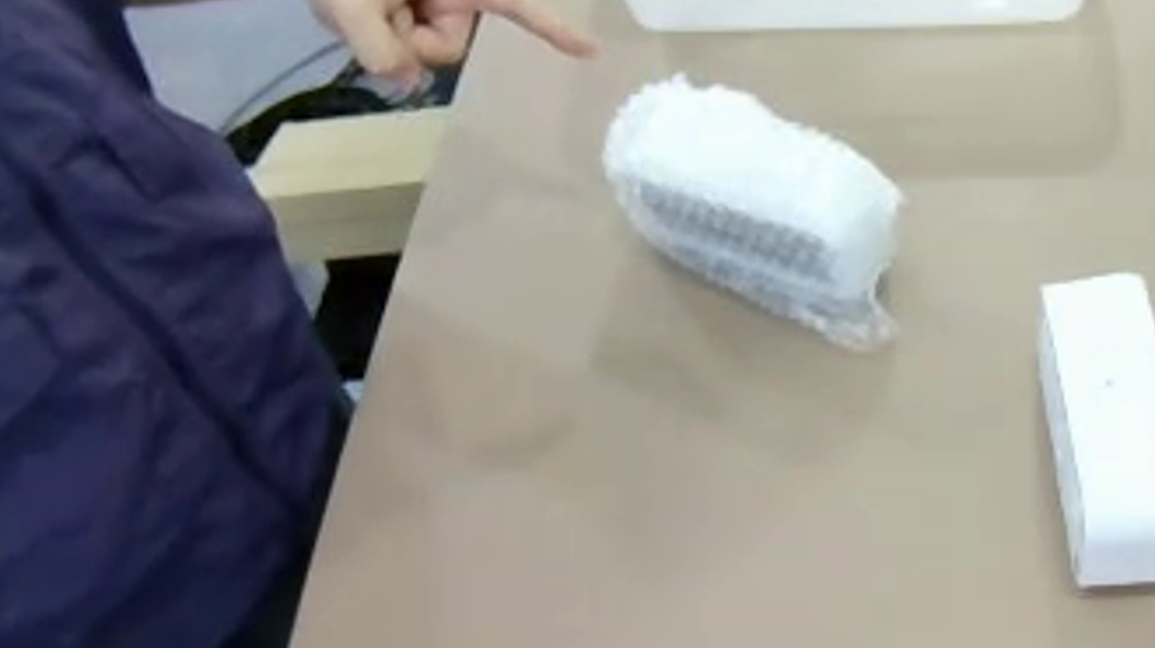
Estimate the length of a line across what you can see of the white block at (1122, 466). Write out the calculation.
Actual span ≈ 13.9 cm
Opposite edges: (1092, 278), (1142, 582)
Span in pixels = √((1142 − 1092)² + (582 − 278)²) = 308 px
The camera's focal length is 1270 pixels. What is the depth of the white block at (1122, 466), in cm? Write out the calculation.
Depth = focal length × actual span ÷ span in pixels = 1270 × 13.9 ÷ 308 = 57.3 cm
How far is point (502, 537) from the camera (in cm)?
60.6
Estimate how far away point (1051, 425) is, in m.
0.59
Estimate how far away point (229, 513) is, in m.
0.67
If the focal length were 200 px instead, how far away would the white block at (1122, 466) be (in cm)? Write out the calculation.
Depth = focal length × actual span ÷ span in pixels = 200 × 13.9 ÷ 308 = 9.0 cm
